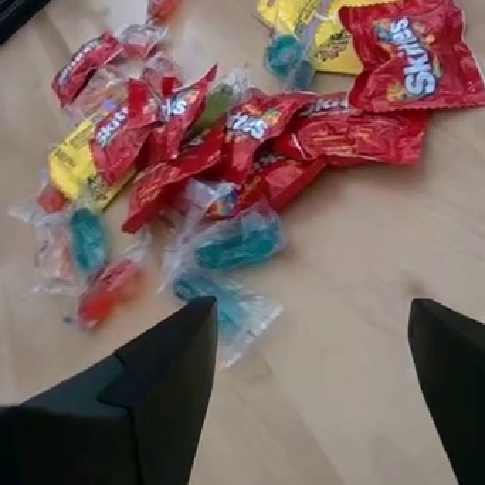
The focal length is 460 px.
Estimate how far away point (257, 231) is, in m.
0.23
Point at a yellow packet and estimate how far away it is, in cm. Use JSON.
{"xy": [288, 4], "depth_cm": 33.5}
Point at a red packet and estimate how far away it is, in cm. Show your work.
Pixel: (102, 47)
Opposite edges: (57, 93), (113, 36)
Apparent span = √((113 − 57)² + (93 − 36)²) = 80 px
Real span ≈ 7.5 cm
Distance = focal length × real span / apparent span = 460 × 7.5 / 80 = 43.1 cm
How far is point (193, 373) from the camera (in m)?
0.08
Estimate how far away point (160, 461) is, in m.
0.07
